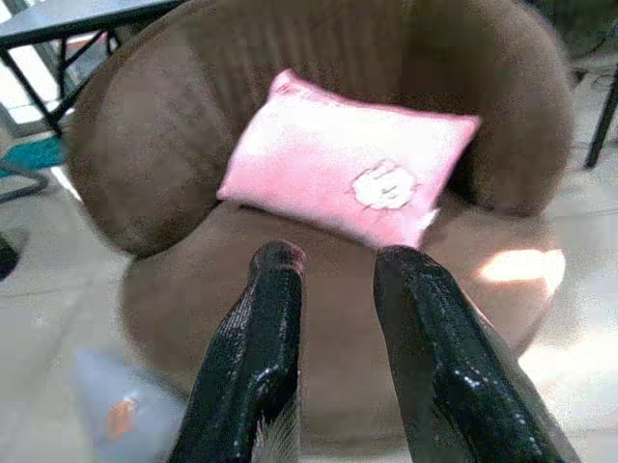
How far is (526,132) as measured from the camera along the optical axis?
57.2 cm

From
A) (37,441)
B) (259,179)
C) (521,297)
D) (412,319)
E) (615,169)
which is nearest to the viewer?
(412,319)

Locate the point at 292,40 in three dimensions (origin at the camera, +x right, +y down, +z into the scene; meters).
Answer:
(-0.032, -0.360, 0.749)

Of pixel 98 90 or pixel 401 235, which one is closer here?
pixel 401 235

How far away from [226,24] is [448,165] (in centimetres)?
50.6

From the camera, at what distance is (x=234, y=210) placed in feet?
2.603

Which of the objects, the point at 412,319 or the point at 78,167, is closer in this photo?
the point at 412,319

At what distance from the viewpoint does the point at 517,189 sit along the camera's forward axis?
61.6 centimetres

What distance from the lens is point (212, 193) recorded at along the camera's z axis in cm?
82.0

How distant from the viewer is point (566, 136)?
22.15 inches

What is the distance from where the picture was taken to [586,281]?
91.3 cm

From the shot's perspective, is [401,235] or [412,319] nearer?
[412,319]

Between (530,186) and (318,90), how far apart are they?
39.7cm

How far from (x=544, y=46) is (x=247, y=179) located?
0.501 meters

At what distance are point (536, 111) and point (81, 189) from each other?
28.54 inches

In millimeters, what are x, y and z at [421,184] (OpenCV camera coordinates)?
(164, -62, 568)

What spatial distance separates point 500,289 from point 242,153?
18.53 inches

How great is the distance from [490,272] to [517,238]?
0.091 m

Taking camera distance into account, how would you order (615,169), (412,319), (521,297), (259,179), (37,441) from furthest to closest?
1. (615,169)
2. (37,441)
3. (259,179)
4. (521,297)
5. (412,319)

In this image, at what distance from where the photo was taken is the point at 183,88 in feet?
2.445

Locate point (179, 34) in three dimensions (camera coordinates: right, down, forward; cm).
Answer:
(-25.2, -37.5, 75.6)

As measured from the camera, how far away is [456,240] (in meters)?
0.613

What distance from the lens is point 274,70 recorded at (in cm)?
76.3
